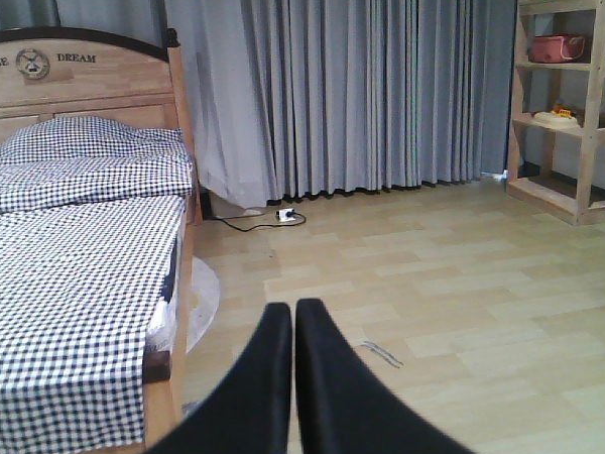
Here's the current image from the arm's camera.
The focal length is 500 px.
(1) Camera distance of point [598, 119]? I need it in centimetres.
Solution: 252.2
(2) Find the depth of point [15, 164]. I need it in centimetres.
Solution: 220.2
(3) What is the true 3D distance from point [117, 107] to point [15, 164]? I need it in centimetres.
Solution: 68.1
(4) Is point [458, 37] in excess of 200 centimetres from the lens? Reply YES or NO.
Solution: YES
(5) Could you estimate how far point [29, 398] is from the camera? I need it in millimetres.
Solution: 936
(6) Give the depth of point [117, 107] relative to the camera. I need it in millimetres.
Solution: 2703
